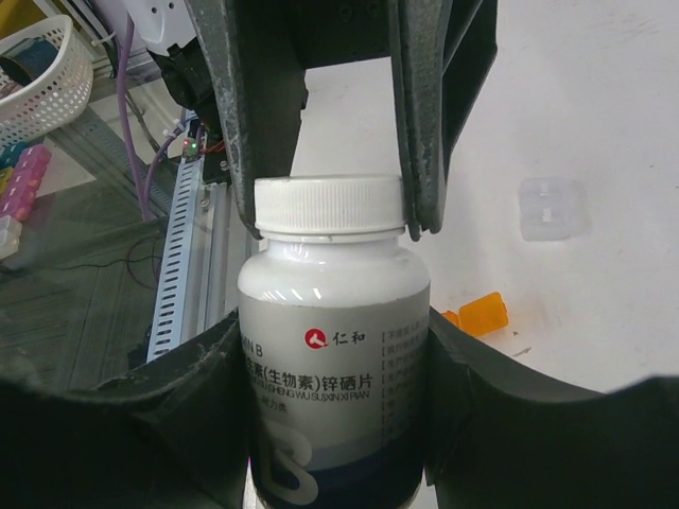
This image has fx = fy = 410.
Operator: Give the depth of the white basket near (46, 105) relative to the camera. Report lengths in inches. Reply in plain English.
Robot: Seen from the camera, the white basket near (46, 105) lies at a depth of 26.1 in.
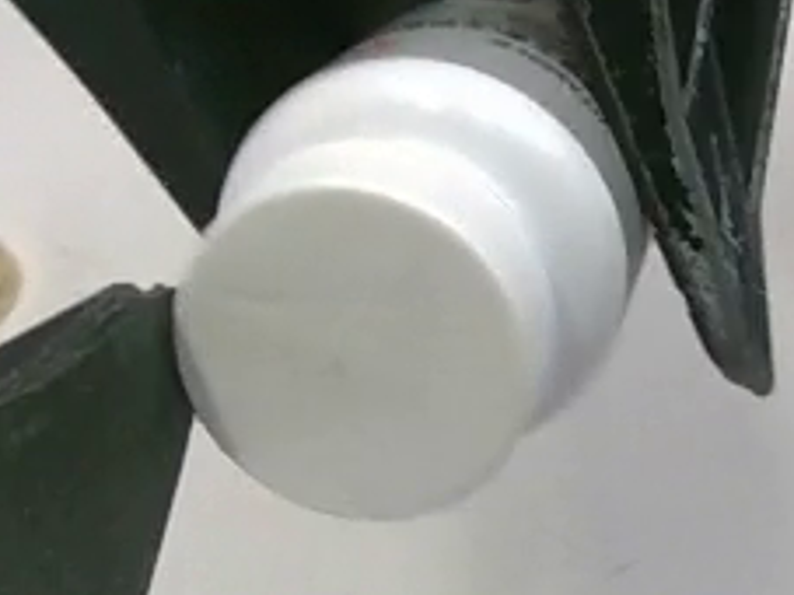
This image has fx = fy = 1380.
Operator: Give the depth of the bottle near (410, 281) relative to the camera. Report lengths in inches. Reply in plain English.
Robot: Seen from the camera, the bottle near (410, 281) lies at a depth of 5.5 in.
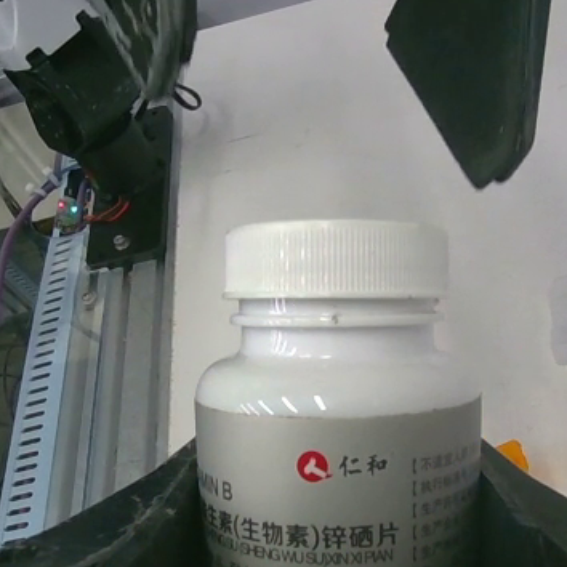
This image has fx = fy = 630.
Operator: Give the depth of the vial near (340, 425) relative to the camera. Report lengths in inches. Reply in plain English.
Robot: Seen from the camera, the vial near (340, 425) lies at a depth of 3.5 in.
